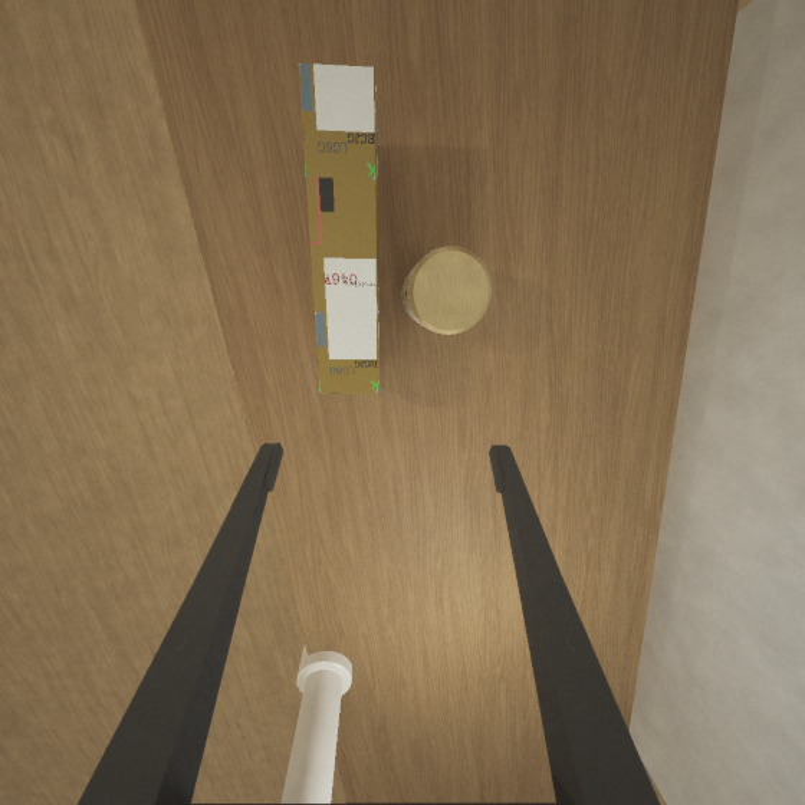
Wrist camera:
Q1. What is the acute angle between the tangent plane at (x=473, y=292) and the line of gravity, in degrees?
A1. Roughly 90 degrees

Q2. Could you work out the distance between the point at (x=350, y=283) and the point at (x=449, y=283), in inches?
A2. Roughly 3.4 in

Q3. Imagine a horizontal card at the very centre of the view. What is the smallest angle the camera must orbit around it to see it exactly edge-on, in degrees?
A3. Roughly 73 degrees

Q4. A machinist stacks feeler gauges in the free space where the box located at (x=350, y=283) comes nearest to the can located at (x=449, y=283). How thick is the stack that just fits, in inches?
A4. Roughly 1.1 in

